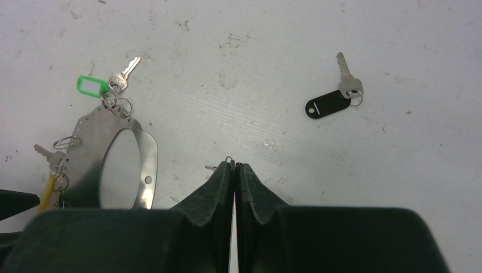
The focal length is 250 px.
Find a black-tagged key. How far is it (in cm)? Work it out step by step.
Location: (328, 103)
Endpoints: (306, 112), (345, 97)
Size in the image = sqrt((345 - 306)**2 + (112 - 97)**2) = 42 px
Actual size ~ 4.3 cm
Distance = focal length * actual size / size in the image = 250 * 4.3 / 42 = 25.6 cm
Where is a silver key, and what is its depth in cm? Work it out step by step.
Location: (350, 86)
Endpoints: (336, 56), (355, 97)
Size in the image = sqrt((355 - 336)**2 + (97 - 56)**2) = 45 px
Actual size ~ 5.0 cm
Distance = focal length * actual size / size in the image = 250 * 5.0 / 45 = 27.8 cm
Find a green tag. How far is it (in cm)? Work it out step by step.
Location: (91, 85)
Endpoints: (89, 95), (95, 78)
Size in the image = sqrt((95 - 89)**2 + (95 - 78)**2) = 18 px
Actual size ~ 2.3 cm
Distance = focal length * actual size / size in the image = 250 * 2.3 / 18 = 31.9 cm
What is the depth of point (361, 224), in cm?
3.2
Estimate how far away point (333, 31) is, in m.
0.273
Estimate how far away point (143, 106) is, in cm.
29.5
